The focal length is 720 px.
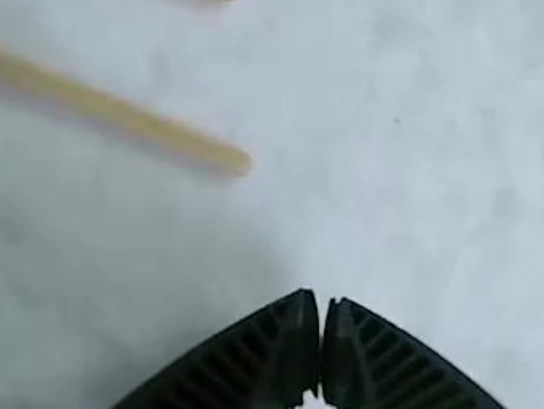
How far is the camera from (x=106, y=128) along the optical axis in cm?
16.0

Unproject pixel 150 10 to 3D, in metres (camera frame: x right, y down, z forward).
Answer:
(-0.027, -0.043, 0.163)

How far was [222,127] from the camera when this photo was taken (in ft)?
0.536

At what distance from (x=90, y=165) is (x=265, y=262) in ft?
0.141

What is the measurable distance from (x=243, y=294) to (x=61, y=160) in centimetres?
4.8

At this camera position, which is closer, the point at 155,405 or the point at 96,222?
the point at 155,405

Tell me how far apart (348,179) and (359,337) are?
0.056 metres

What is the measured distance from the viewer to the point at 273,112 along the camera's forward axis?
165mm

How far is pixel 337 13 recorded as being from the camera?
17.0 centimetres

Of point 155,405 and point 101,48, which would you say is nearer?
point 155,405

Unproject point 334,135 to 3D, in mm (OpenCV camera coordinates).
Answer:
(15, -16, 167)

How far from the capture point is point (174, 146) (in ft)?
0.529

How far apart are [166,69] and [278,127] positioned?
0.090 ft

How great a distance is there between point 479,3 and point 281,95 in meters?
0.055

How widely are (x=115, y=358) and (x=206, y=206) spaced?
0.037m

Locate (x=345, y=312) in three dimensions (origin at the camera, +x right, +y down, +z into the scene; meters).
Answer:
(0.013, 0.019, 0.127)

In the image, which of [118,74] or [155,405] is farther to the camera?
[118,74]

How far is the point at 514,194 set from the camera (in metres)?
0.170

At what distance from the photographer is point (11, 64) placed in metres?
0.158

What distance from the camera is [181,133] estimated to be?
161 millimetres

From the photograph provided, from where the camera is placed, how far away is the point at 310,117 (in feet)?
0.547
